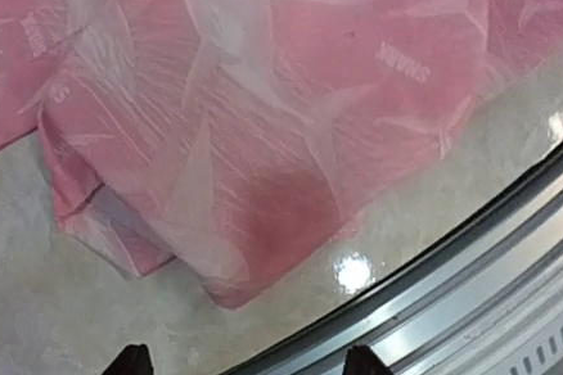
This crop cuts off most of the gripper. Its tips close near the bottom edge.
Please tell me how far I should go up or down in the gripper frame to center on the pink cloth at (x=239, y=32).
5.0 centimeters up

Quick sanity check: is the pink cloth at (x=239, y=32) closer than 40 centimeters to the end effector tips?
yes

